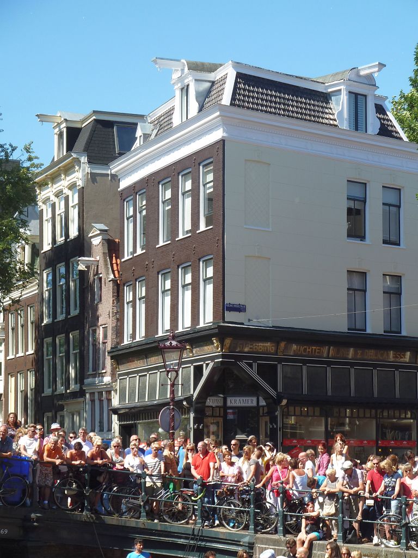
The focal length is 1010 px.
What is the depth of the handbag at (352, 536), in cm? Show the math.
Opposite edges: (351, 525), (351, 543)
Physical size ≈ 33.0 cm
Size in the image = 543 − 525 = 18 px
Distance from the camera = focal length × physical size ÷ size in the image = 1010 × 33.0 ÷ 18 = 1851.7 cm
